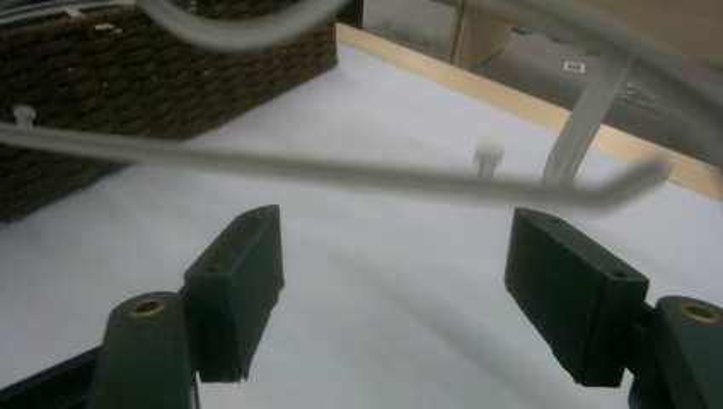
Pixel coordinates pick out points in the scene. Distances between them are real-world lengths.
the spot at (x=601, y=259) to the spot at (x=144, y=285) dist = 26.6 centimetres.
estimated depth of the spot at (x=152, y=186) = 31.6 centimetres.
shallower of the spot at (x=601, y=259) and the spot at (x=52, y=254) = The spot at (x=601, y=259).
the spot at (x=144, y=285) distance to camera = 25.0 centimetres.
depth of the spot at (x=682, y=171) = 37.6 centimetres.
